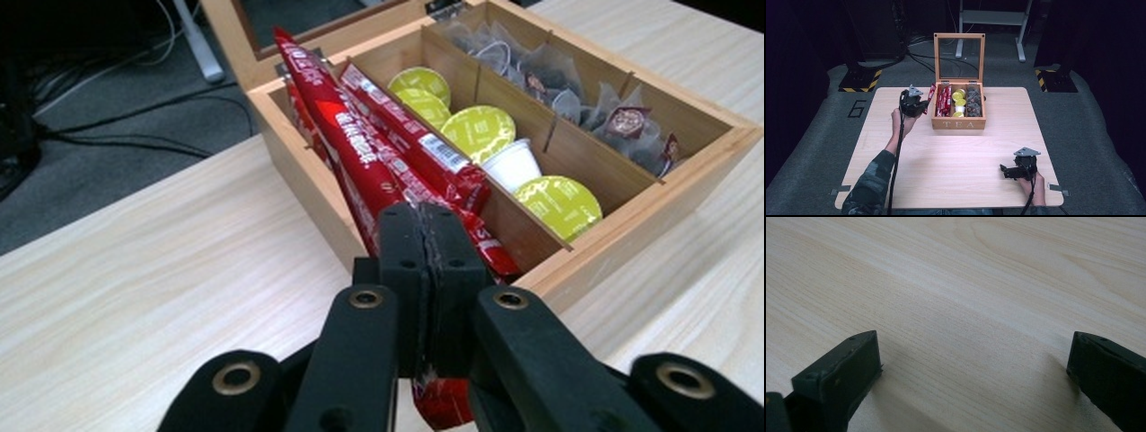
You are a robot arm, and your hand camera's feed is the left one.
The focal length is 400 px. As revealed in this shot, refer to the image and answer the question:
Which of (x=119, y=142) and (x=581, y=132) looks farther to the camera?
(x=119, y=142)

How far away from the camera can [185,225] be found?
0.316 metres

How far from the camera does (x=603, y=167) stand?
9.36 inches

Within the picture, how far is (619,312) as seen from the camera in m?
0.248

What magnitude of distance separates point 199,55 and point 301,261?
5.401 ft

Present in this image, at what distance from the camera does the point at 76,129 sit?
56.98 inches

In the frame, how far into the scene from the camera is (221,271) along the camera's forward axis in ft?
0.943

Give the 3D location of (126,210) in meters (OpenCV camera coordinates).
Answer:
(-0.211, -0.005, 0.330)

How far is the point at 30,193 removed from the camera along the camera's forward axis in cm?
126.2

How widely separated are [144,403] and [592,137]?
1.015ft

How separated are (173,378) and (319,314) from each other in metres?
0.096

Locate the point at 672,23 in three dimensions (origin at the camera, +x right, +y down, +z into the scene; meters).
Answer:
(0.316, -0.211, 0.437)

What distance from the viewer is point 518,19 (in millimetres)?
318

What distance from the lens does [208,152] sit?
1.305m

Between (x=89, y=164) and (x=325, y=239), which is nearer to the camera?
(x=325, y=239)

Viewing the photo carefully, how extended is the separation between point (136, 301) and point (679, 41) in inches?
21.82

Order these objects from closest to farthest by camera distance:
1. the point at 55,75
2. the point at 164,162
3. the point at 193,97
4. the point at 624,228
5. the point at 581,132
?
the point at 624,228 → the point at 581,132 → the point at 164,162 → the point at 193,97 → the point at 55,75

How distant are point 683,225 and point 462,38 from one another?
0.220m

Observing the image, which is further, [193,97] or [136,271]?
[193,97]

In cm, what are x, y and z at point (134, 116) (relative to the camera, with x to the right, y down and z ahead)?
(-90.9, -36.8, 146.6)

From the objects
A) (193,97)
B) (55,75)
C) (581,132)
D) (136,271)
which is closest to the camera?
(581,132)

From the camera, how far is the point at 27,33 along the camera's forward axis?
64.29 inches

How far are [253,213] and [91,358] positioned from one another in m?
0.141
